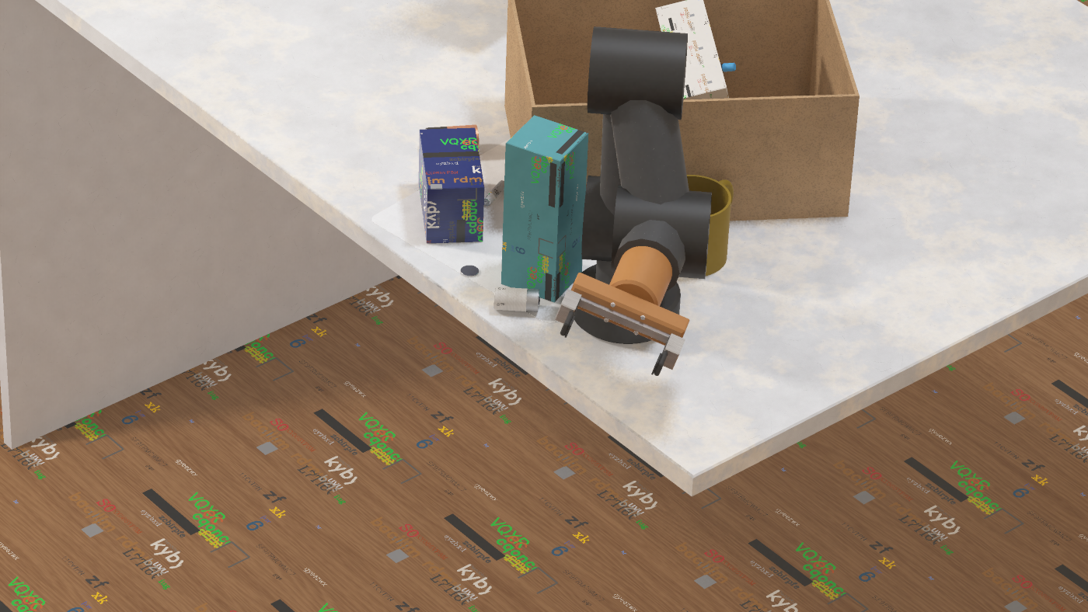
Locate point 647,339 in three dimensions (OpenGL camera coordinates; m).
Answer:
(0.117, -0.038, -4.498)

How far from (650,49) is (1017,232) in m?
0.637

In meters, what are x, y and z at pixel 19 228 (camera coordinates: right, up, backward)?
(-0.709, 0.105, -5.420)

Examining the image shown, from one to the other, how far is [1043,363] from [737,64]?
3.811 feet

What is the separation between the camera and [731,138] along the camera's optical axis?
4.631m

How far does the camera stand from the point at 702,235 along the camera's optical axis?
4278 mm

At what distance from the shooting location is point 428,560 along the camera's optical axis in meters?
5.454

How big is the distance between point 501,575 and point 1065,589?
76.8 centimetres

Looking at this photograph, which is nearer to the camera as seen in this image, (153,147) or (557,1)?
(557,1)

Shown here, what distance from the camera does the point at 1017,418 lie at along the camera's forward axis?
575.2 cm

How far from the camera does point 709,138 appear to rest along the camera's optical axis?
4628mm

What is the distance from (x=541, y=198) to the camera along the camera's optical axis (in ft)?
14.715

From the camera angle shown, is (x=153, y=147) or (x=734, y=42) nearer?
(x=734, y=42)

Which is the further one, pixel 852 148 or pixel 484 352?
pixel 484 352

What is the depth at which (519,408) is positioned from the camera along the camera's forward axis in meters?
5.732

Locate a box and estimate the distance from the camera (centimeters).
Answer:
(544, 207), 449.0 centimeters

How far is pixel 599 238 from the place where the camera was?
4431mm

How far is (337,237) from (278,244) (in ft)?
0.369
